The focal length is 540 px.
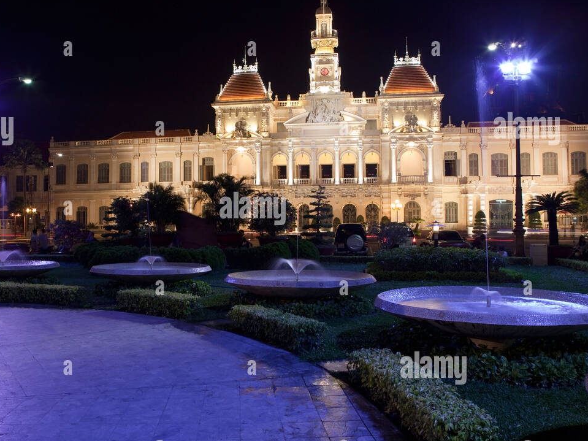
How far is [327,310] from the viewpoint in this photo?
354 inches

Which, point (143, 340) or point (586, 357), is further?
point (143, 340)

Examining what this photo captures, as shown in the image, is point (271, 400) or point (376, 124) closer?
point (271, 400)

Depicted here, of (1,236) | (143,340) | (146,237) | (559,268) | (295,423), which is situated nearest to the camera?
(295,423)

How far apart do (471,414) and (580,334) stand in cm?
352

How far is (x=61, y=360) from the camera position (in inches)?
244

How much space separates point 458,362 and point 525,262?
46.1ft

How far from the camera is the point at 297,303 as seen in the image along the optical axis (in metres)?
9.13

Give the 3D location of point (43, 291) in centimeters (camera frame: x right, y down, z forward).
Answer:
(-513, 144, 1057)

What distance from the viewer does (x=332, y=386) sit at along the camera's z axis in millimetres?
5359

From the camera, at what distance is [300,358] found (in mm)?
6503

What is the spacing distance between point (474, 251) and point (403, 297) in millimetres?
7858

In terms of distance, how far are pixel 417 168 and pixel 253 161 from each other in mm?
15781

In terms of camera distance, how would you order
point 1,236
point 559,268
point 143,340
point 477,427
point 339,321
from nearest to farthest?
point 477,427 < point 143,340 < point 339,321 < point 559,268 < point 1,236

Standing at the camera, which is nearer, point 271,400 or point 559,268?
point 271,400

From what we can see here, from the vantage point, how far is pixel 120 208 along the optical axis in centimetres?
2195

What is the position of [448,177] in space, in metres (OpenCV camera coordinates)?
(14.17, -3.93, 50.78)

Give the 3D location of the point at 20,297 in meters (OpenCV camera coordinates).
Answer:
(-5.67, 1.60, 10.66)

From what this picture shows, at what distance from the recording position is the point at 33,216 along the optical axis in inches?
2166

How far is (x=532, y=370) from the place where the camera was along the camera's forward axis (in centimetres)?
536

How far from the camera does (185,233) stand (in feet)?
62.7

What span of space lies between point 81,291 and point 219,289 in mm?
3307

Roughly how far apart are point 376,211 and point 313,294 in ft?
137
